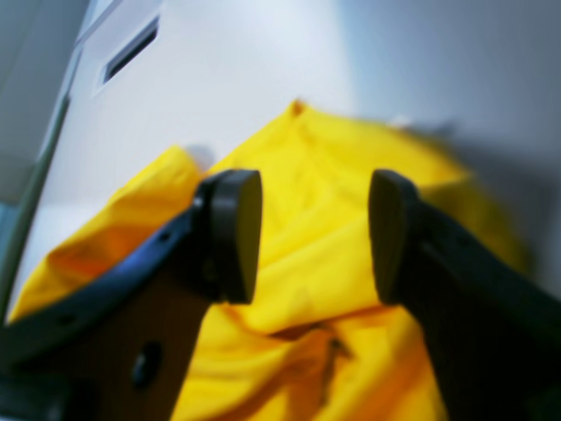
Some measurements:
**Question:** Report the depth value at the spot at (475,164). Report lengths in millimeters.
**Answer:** 174 millimeters

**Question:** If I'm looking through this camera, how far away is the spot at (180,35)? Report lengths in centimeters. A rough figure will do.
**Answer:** 49 centimeters

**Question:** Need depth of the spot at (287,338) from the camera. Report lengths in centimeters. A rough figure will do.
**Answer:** 20 centimeters

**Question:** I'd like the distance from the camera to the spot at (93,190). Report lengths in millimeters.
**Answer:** 522 millimeters

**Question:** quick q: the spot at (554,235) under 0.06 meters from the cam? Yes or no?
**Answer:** no

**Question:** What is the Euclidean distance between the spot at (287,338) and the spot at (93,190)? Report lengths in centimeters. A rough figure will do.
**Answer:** 44 centimeters

